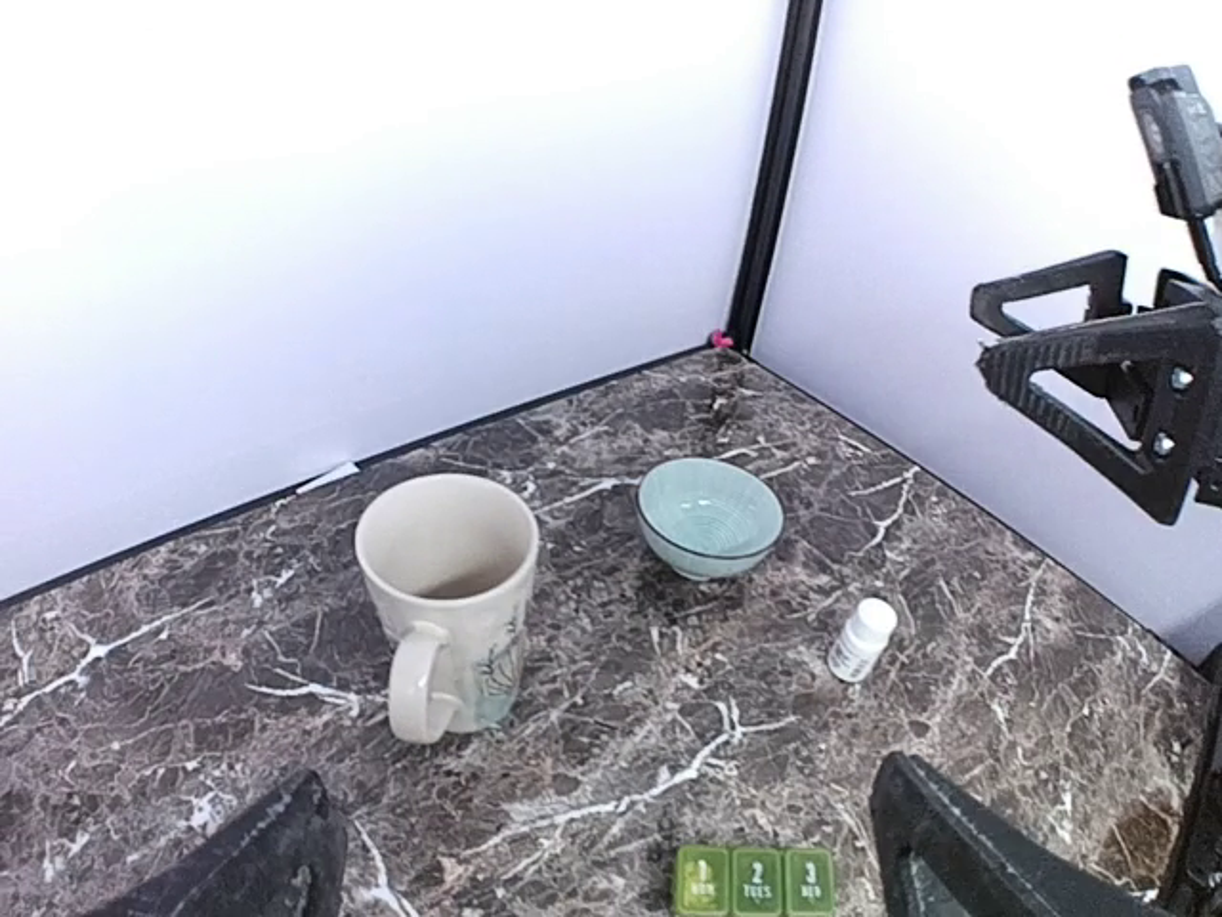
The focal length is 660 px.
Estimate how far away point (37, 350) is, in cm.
34.3
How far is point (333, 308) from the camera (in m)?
0.498
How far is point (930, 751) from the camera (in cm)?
38.0
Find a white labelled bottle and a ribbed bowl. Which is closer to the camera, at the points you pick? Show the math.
White labelled bottle: at (867, 631), depth ≈ 40.0 cm
Ribbed bowl: at (711, 516), depth ≈ 51.8 cm
Compare the depths: 40.0 < 51.8
Closer: white labelled bottle
